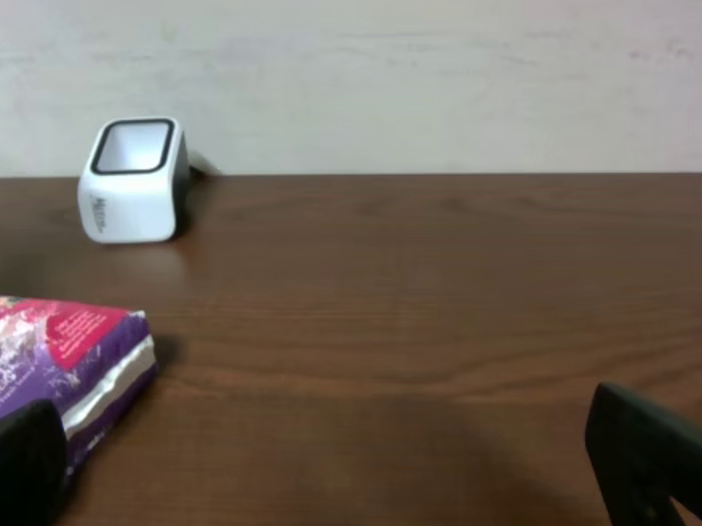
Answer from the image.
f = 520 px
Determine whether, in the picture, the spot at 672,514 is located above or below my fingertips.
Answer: The spot at 672,514 appears below the fingertips in the picture.
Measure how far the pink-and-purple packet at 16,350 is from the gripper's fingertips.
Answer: 9.5 in, roughly.
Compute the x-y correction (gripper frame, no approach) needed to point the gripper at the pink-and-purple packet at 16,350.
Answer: Move the gripper 6.3 in to the left and 3.6 in down.
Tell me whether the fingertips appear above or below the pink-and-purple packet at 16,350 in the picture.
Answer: In the picture, the fingertips are below the pink-and-purple packet at 16,350.
